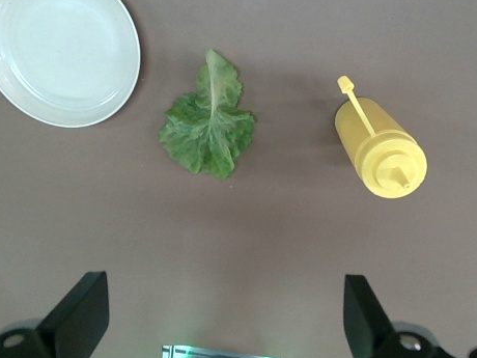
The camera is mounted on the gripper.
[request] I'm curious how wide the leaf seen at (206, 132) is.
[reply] roughly 10.9 cm
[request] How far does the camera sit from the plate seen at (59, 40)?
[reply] roughly 50.3 cm
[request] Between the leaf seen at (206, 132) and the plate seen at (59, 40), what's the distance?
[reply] roughly 21.8 cm
